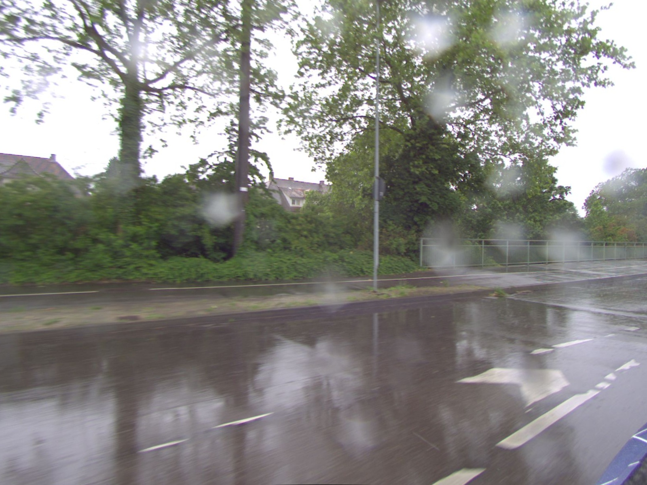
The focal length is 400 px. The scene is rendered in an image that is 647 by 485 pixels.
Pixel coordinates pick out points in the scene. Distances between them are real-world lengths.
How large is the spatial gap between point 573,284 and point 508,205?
2443cm

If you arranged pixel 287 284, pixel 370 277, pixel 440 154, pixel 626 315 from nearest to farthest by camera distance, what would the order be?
pixel 626 315 → pixel 287 284 → pixel 370 277 → pixel 440 154

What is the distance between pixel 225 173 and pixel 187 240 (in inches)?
110

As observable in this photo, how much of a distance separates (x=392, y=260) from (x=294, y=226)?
4011mm

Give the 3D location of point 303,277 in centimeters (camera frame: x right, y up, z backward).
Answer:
(-65, -112, -1351)

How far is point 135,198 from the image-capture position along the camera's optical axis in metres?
12.1

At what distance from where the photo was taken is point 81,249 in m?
12.5

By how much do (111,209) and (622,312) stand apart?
13341 mm

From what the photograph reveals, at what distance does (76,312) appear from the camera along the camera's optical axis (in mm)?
7214

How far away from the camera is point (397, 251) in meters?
17.4

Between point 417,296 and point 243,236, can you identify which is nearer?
point 417,296

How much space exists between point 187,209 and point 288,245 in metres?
3.81

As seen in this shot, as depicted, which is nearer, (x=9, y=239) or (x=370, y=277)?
(x=9, y=239)

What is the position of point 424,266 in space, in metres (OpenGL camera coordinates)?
(4.23, -0.96, -16.76)

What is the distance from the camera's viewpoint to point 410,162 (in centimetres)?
1744

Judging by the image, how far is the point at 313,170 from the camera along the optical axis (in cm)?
2034

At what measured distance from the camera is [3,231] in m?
10.8

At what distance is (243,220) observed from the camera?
13500mm

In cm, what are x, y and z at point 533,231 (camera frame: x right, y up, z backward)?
(1716, 86, -3273)

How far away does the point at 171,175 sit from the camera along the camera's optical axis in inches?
550

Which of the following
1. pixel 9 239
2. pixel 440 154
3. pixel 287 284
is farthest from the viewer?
pixel 440 154

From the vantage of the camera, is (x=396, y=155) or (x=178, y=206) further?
(x=396, y=155)

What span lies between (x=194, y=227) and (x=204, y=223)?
0.43 meters
